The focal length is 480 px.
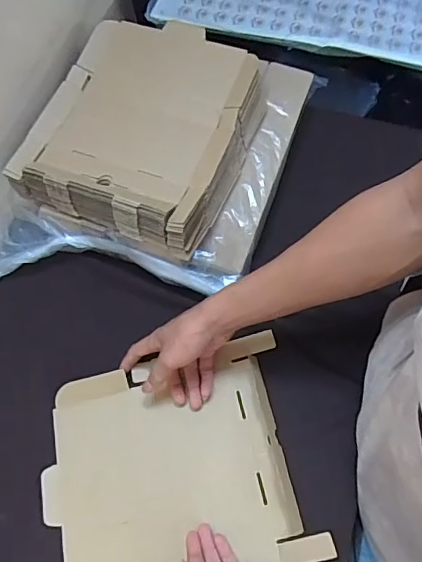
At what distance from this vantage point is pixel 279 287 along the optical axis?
0.468 meters

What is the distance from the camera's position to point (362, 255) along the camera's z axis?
0.412 meters

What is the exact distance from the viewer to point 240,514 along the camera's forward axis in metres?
0.540

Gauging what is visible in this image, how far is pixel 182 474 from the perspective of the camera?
570mm

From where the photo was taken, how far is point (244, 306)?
48.9 centimetres

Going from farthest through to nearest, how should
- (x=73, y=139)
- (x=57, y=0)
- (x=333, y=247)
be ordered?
(x=57, y=0)
(x=73, y=139)
(x=333, y=247)

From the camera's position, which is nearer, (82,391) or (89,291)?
(82,391)

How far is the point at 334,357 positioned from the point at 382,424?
122 millimetres

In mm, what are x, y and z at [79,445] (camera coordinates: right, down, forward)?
(-158, 197, 584)

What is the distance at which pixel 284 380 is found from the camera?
59.3 cm

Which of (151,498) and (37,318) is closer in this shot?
(151,498)

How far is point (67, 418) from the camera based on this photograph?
59.1cm

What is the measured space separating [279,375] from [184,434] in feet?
0.445

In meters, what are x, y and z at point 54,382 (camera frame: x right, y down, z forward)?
(-0.200, 0.130, 0.621)

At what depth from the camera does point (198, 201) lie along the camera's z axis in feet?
1.887

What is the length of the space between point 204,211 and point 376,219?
0.804 feet

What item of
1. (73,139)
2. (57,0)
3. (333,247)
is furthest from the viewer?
(57,0)

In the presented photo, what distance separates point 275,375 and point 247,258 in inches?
6.06

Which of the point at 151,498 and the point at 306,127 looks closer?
the point at 151,498

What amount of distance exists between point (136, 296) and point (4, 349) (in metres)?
0.189

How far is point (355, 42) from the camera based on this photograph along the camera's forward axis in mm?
700

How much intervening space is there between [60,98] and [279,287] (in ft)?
1.331

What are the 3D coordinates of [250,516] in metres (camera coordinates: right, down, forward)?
(0.044, 0.260, 0.537)
